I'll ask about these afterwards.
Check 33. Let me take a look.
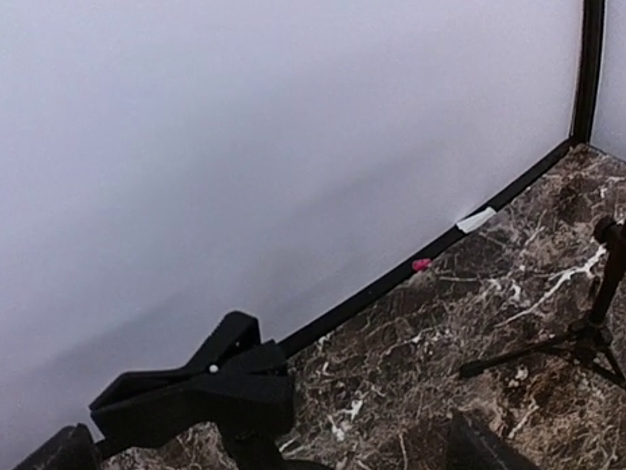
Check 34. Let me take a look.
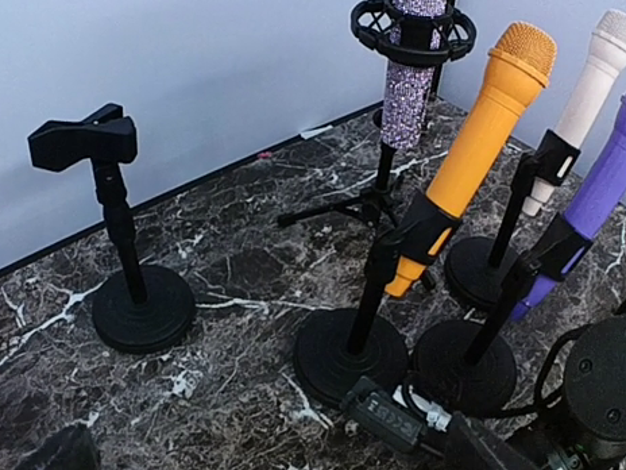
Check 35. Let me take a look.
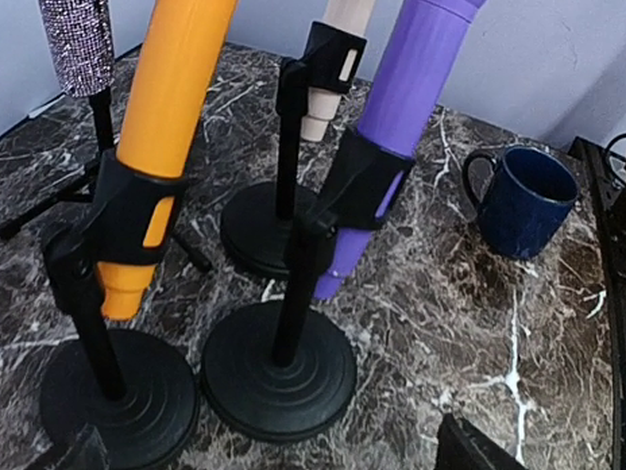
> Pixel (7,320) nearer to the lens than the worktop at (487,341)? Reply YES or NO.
YES
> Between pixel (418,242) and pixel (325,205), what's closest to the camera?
pixel (325,205)
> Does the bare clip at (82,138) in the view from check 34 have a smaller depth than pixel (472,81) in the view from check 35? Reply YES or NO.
YES
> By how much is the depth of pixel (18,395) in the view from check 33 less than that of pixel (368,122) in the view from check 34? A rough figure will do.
0.46 metres
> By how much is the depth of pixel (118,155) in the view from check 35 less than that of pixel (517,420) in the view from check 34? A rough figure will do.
0.21 metres
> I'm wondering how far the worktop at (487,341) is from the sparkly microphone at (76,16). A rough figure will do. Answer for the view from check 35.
0.38 metres
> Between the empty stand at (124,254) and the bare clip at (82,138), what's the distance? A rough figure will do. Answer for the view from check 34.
0.13 metres
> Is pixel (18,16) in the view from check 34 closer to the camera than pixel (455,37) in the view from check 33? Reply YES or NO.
YES
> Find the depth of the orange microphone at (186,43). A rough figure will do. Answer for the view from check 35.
0.17 metres
